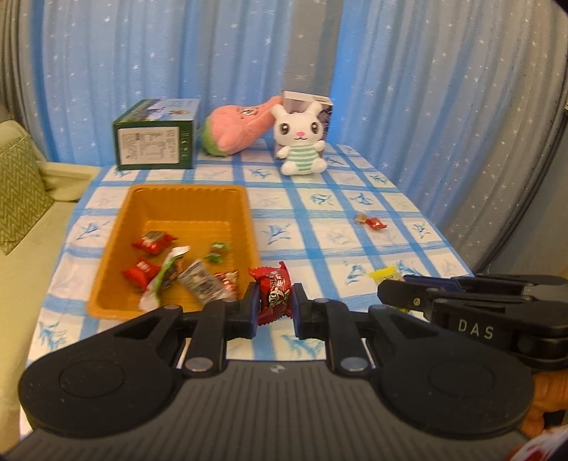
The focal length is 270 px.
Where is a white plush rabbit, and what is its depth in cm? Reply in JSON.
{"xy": [298, 132], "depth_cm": 61.1}
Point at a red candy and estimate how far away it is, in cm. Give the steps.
Position in the image: (273, 279)
Endpoints: (268, 267), (277, 319)
Span in the image = √((277 - 268)² + (319 - 267)²) = 53 px
True span ≈ 3.1 cm
Distance = focal length × true span / span in the image = 270 × 3.1 / 53 = 15.8 cm
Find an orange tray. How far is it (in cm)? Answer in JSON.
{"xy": [200, 215], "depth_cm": 47.3}
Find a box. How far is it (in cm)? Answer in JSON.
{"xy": [154, 135], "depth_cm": 54.9}
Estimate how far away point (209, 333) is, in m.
0.07
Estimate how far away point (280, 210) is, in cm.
54.3
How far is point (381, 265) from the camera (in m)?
0.46
